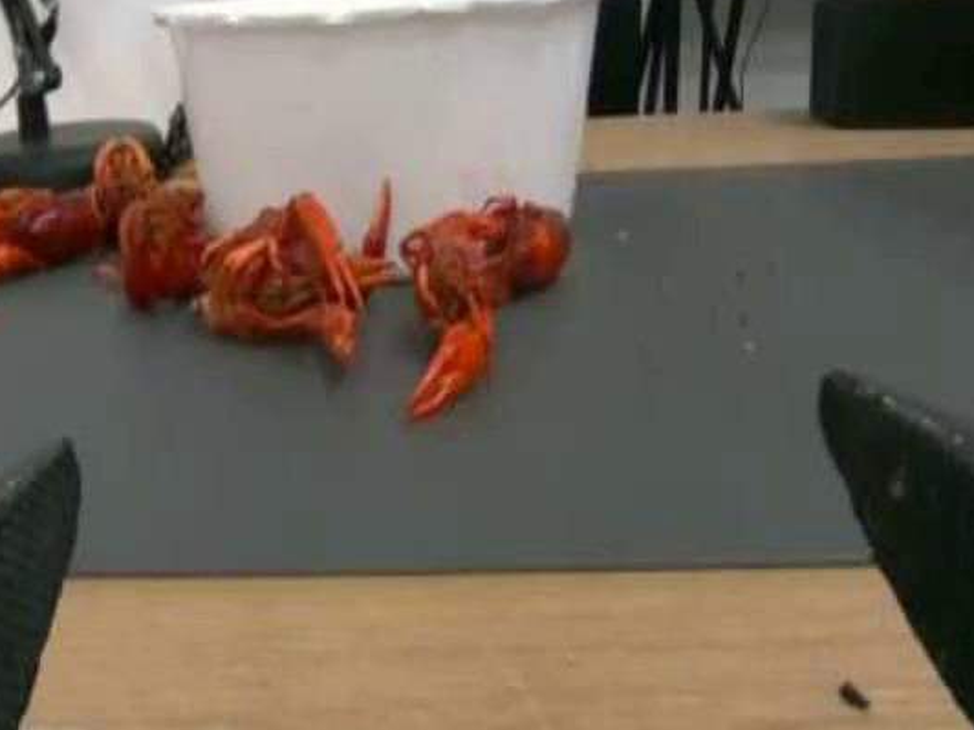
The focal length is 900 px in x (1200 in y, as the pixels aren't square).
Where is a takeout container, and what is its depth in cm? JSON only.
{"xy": [440, 90], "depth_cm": 35.5}
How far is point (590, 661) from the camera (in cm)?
17.7
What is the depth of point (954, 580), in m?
0.09
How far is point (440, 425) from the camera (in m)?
0.27
